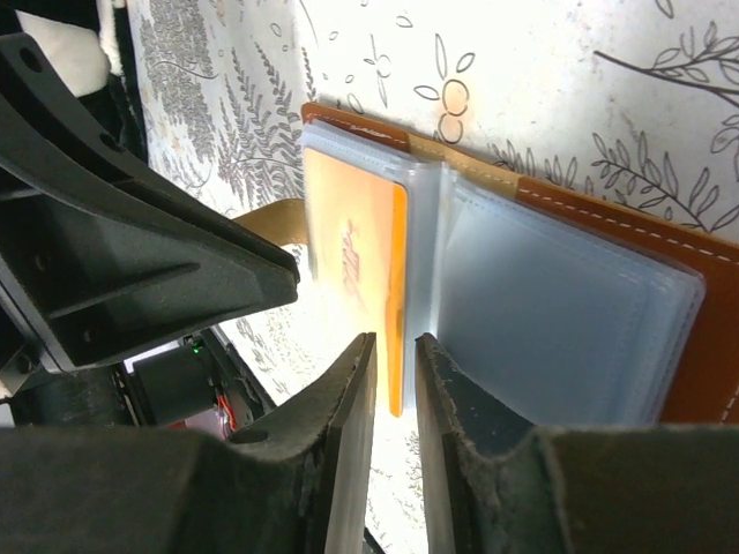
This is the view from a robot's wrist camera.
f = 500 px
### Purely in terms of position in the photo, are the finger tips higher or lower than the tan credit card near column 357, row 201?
Lower

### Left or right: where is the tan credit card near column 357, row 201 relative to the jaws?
Left

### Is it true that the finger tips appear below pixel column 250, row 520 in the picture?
No

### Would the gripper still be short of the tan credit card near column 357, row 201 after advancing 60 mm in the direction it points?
No

